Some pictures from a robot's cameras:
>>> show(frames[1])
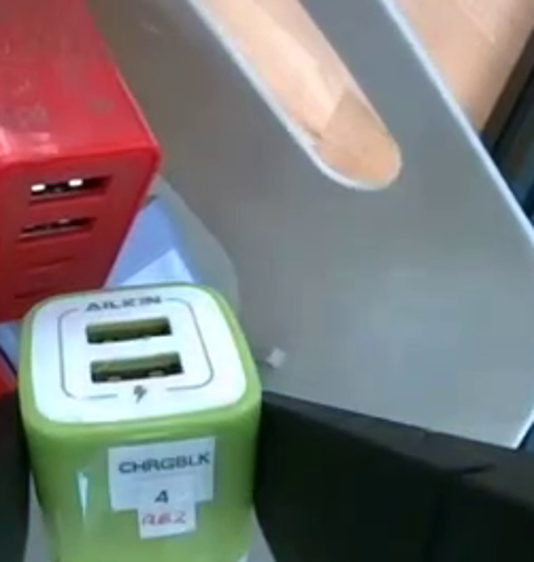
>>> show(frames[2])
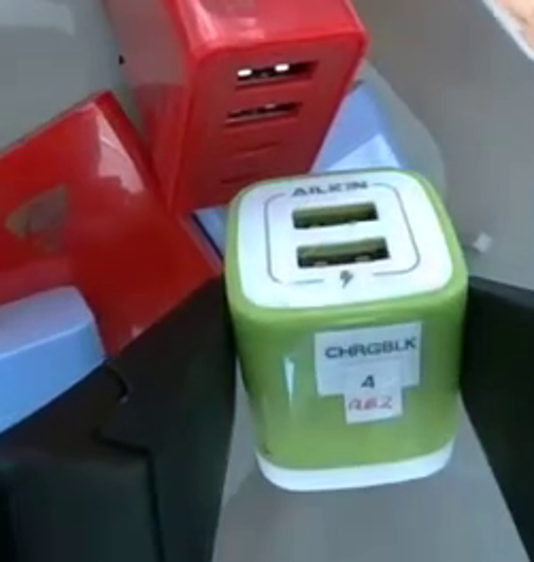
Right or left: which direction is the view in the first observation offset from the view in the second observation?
right
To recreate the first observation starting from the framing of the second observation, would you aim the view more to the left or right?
right
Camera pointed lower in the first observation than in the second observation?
no
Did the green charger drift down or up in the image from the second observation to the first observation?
down
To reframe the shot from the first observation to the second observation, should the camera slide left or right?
left
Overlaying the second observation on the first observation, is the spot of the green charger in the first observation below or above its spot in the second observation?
below
